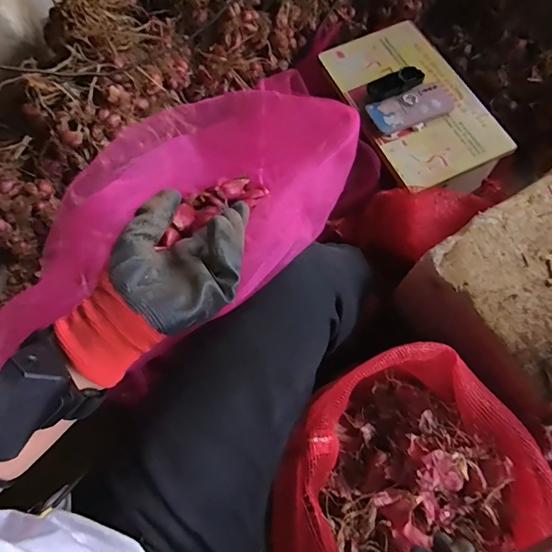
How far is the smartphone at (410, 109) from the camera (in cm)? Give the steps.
Edges: (373, 124), (449, 94)
Actual span parallel to the image plane ≈ 16.0 cm
Span in the image = √((449 − 373)² + (124 − 94)²) = 82 px
Focal length ≈ 410 px
Depth = focal length × actual span ÷ span in the image = 410 × 16.0 ÷ 82 = 80.0 cm
